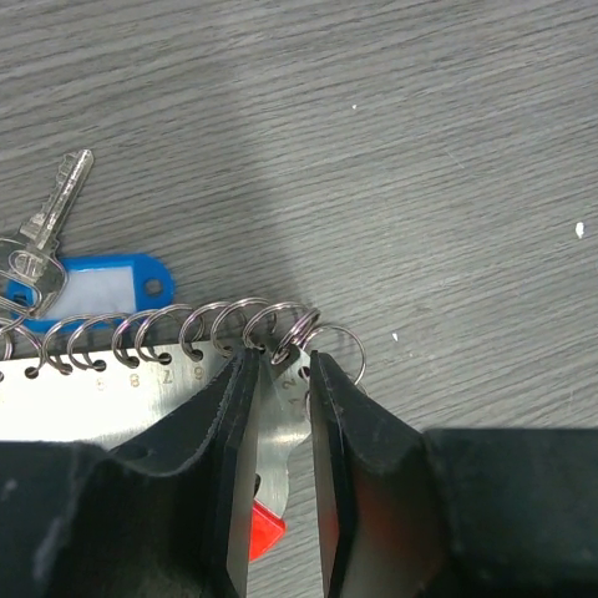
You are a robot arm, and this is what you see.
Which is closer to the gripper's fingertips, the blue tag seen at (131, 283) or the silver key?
The blue tag
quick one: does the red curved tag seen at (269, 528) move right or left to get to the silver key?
Left
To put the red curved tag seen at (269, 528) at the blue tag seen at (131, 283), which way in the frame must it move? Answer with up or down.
Up
